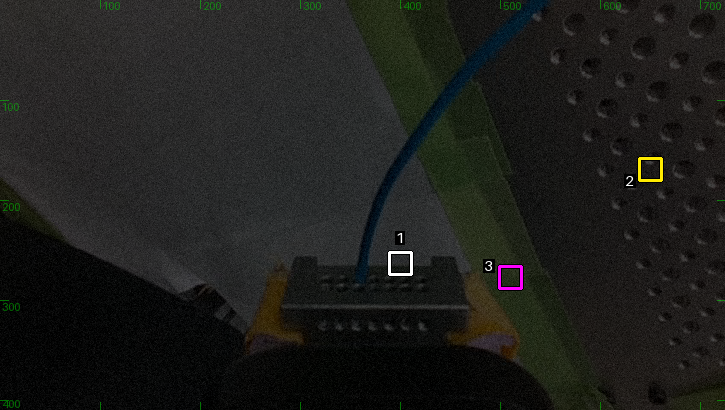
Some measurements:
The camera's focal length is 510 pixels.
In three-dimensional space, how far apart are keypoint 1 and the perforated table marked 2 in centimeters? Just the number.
15.2

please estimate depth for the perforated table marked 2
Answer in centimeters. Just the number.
23.5

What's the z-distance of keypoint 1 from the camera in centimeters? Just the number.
33.1

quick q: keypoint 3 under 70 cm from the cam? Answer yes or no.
Yes

